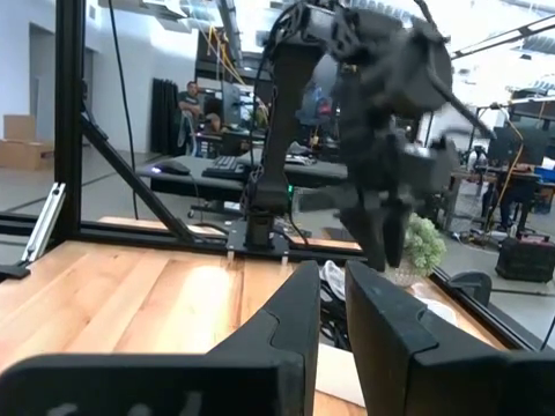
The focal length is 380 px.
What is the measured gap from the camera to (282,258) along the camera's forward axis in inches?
29.42

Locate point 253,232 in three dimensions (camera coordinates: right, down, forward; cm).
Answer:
(-4.7, 5.0, 75.8)

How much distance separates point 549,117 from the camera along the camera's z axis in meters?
4.60

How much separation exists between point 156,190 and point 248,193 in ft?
1.85

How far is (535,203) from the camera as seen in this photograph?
367.7 centimetres

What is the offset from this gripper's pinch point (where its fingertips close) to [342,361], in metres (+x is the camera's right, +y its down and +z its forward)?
(0.057, 0.153, 0.308)

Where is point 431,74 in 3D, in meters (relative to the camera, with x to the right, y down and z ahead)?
(0.133, -0.115, 0.315)

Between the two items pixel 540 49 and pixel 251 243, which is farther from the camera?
pixel 540 49

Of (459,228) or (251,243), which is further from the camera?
(459,228)

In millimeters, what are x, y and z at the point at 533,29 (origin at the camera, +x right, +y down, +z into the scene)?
(2357, -1645, 3287)

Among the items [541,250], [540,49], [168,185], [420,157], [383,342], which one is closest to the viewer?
[383,342]

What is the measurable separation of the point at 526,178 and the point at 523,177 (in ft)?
0.11

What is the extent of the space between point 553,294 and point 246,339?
12.663 feet

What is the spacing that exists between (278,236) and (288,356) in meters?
0.76

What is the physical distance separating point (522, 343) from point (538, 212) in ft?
13.32

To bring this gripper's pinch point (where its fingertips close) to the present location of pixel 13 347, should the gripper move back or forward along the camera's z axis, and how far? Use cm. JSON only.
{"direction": "forward", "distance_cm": 30.1}

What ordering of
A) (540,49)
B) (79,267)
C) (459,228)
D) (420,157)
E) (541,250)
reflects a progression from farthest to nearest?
(540,49) → (459,228) → (541,250) → (79,267) → (420,157)

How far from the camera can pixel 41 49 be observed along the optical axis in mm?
4598

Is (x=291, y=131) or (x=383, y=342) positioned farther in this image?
(x=291, y=131)

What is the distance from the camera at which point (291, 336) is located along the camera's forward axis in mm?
63

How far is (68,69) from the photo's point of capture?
65.8cm

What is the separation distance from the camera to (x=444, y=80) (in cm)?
32.5

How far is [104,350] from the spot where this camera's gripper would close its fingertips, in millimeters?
402

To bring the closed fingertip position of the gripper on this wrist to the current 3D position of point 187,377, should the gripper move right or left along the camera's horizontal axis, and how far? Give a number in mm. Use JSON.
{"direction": "left", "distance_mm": 26}

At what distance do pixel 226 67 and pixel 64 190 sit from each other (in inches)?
171.26

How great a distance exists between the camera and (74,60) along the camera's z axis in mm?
656

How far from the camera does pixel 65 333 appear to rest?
44.5 centimetres
